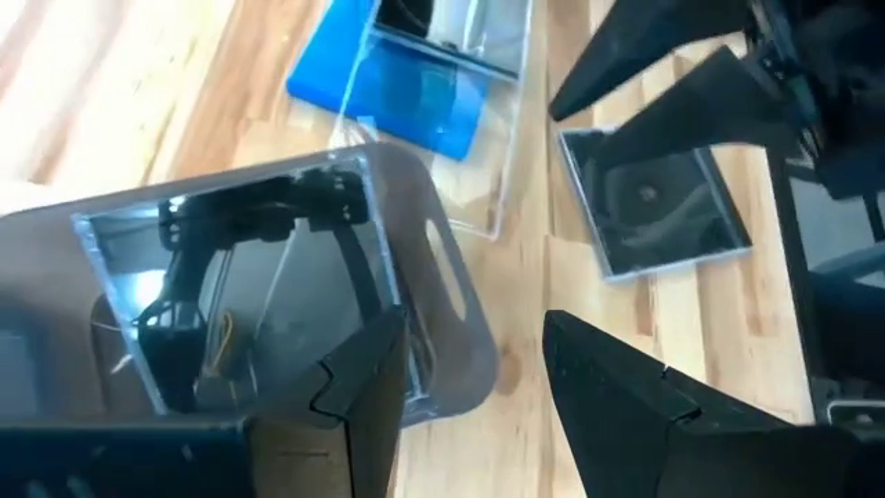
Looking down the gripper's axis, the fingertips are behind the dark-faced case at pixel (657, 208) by 0.259 meters.
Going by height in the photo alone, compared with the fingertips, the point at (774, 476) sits lower.
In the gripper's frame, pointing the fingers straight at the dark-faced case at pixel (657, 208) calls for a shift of 0.161 meters to the right and 0.034 meters down.
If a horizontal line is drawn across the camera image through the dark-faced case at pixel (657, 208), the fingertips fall below it.
